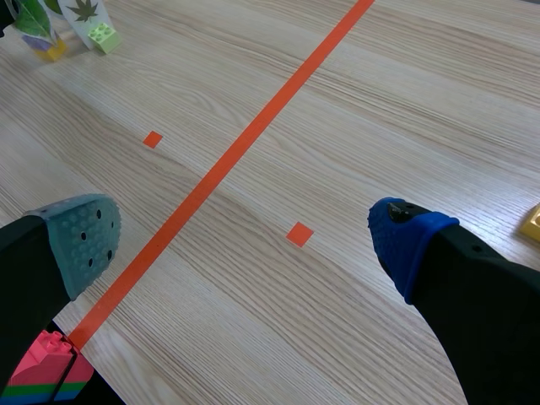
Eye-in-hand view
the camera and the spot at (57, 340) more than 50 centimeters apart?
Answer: No.
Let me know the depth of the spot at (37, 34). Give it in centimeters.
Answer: About 43.9 centimeters.
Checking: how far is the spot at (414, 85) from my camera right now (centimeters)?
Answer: Depth: 37.2 centimeters.
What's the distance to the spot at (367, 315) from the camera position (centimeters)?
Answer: That's 27.9 centimeters.
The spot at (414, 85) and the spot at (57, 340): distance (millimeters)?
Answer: Best guess: 450 millimeters.
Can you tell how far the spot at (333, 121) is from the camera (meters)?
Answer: Looks like 0.369 meters.
